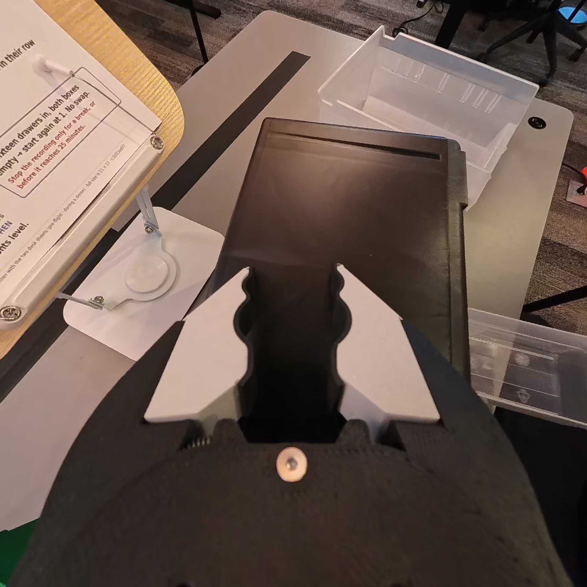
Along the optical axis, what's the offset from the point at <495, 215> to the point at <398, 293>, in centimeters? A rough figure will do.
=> -28cm
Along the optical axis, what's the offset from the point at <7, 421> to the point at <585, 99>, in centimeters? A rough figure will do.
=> 123cm
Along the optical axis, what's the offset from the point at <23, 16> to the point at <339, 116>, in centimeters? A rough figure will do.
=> 20cm
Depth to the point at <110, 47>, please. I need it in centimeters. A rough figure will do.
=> 23cm
